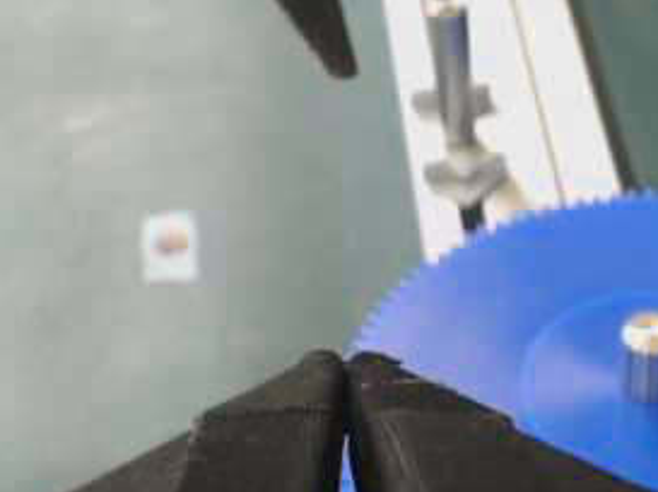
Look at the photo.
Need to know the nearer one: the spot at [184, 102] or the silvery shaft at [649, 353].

The silvery shaft at [649, 353], it seems.

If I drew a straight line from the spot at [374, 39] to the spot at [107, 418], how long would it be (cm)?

18.0 cm or so.

